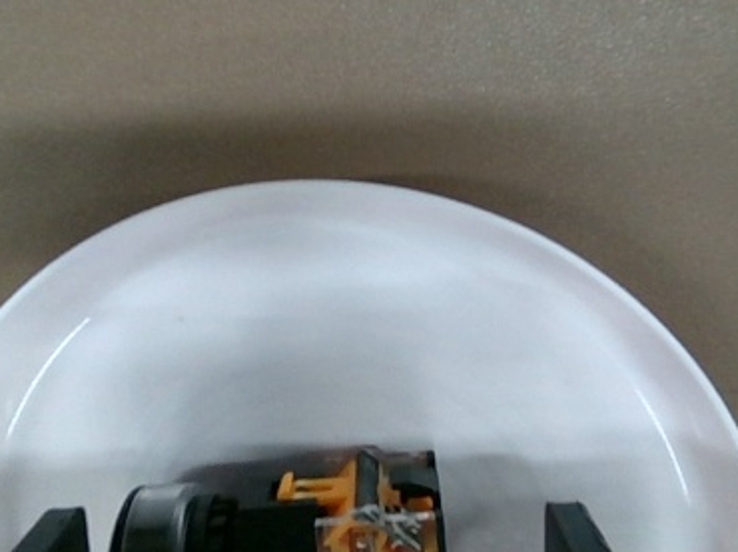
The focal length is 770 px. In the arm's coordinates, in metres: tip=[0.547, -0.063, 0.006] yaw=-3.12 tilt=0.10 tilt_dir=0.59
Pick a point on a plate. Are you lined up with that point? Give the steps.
Plate: pixel (324, 274)
Going straight down, the gripper lands at: (316, 518)
Error right in the image ~ 0.002 m
Error up in the image ~ 0.052 m
Image right, in the arm's axes = (cos(yaw), sin(yaw)) = (cos(-3.12), sin(-3.12)) = (-1.000, -0.022)
Image up, in the arm's axes = (-sin(yaw), cos(yaw)) = (0.022, -1.000)
Move = error right * image right + error up * image up = 0.002 * (-1.000, -0.022) + 0.052 * (0.022, -1.000) = (-0.001, -0.052) m
Target = tip + move = (0.547, -0.063) + (-0.001, -0.052) = (0.546, -0.115) m
Length of the move = sqrt((-0.001)**2 + (-0.052)**2) = 0.052 m
Lined up (within 0.02 m)? 0.052 >= 0.02, so no
